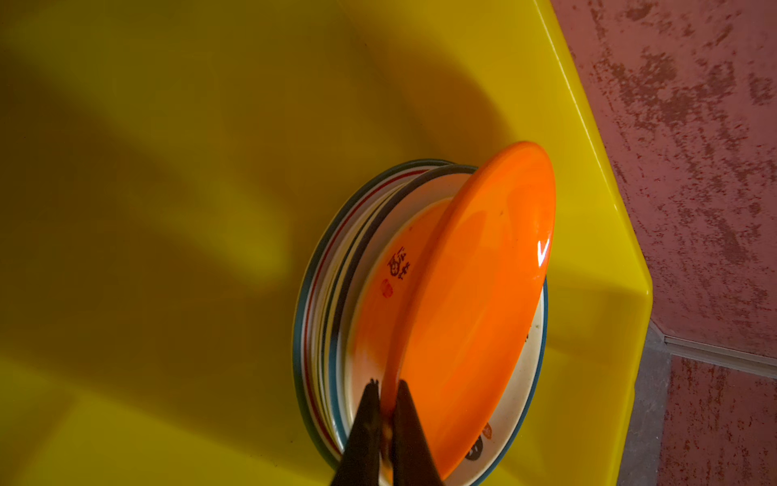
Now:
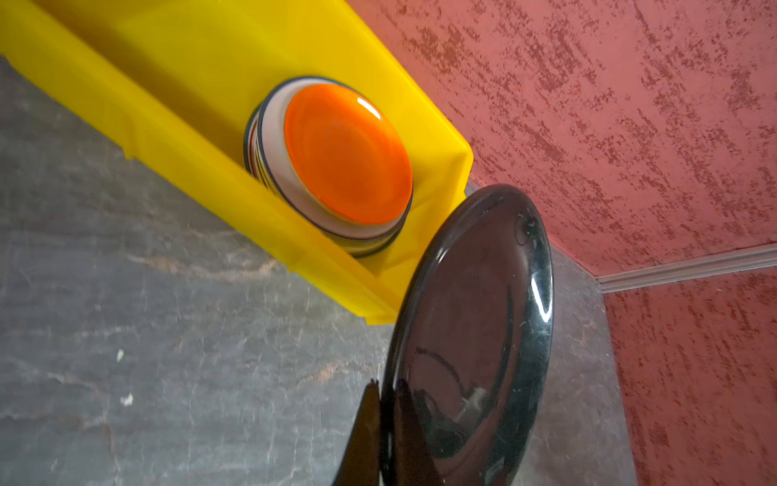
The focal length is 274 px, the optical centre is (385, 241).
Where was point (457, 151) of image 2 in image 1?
[632, 289]
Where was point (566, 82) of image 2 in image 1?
out of view
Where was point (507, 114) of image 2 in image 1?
[706, 201]
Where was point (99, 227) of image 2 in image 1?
out of view
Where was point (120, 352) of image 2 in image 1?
out of view
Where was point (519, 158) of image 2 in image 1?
[673, 242]
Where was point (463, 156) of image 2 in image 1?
[639, 297]
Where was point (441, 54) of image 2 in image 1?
[659, 101]
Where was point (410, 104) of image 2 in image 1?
[586, 211]
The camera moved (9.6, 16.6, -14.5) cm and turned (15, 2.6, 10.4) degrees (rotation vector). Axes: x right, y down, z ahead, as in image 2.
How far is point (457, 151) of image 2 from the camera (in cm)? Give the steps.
Match in image 1: (632, 289)
Lens distortion: small
Corrected for the turn = (632, 289) rotated by (-15, -2.6, -10.4) degrees = (635, 317)
Disparity in x = 635 - 457 = 178 px
Pixels from centre = 635 - 385 = 250 px
Depth = (focal length * move right - pixels from centre * move ahead) / disparity = (274 * 9.6 - 250 * (-14.5)) / 178 = (2630.4 - (-3625)) / 178 = 6255.4 / 178 = 35.1 cm
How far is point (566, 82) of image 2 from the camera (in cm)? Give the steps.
Match in image 1: out of view, so can't triangulate
Depth by eye ≈ 36.8 cm
